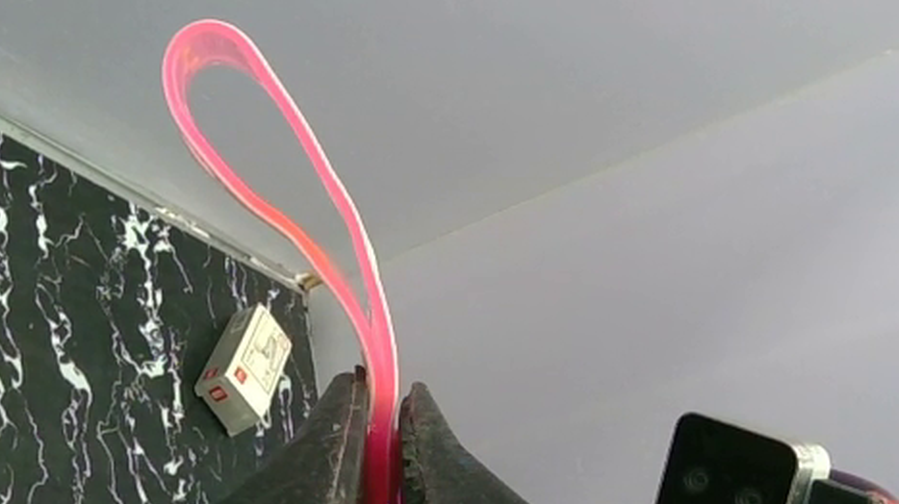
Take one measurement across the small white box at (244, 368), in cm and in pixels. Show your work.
Physical size ≈ 6.2 cm
Edge pixels: (215, 352), (277, 386)
Size in the image = √((277 − 215)² + (386 − 352)²) = 71 px
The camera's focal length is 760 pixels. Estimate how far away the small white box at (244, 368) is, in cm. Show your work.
Distance from the camera = focal length × physical size ÷ size in the image = 760 × 6.2 ÷ 71 = 66.4 cm
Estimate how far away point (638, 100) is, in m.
0.712
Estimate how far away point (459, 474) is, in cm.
9.7
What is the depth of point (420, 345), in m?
0.825
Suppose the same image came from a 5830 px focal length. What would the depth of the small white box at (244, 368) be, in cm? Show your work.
Distance from the camera = focal length × physical size ÷ size in the image = 5830 × 6.2 ÷ 71 = 509.1 cm
